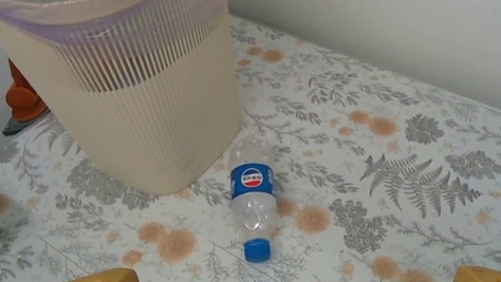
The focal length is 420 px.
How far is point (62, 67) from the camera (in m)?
0.40
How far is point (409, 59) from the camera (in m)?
0.75
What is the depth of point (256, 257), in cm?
47.6
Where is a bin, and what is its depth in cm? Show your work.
Position in the image: (156, 96)
Endpoints: (11, 60), (229, 34)
Apparent size = sqrt((229 - 11)**2 + (60 - 34)**2) = 220 px
Real size ~ 24.2 cm
Distance from the camera = focal length * real size / apparent size = 420 * 24.2 / 220 = 46.2 cm
